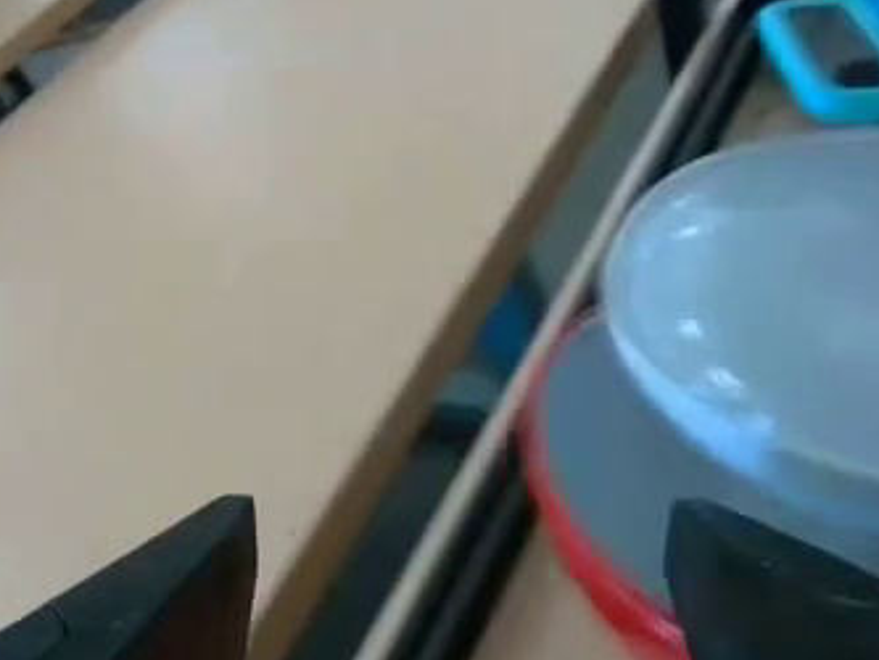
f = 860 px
Input: wrist camera: gripper needs up or down to point at the blue calculator?
Output: up
Input: How far is the blue calculator in front of your fingers, counting only the gripper's forward direction in inches? Just the number.
Output: 13.6
Input: distance left right from fingers to the blue calculator in inches? Just the number. Use signs: + is right.
Output: 8.0
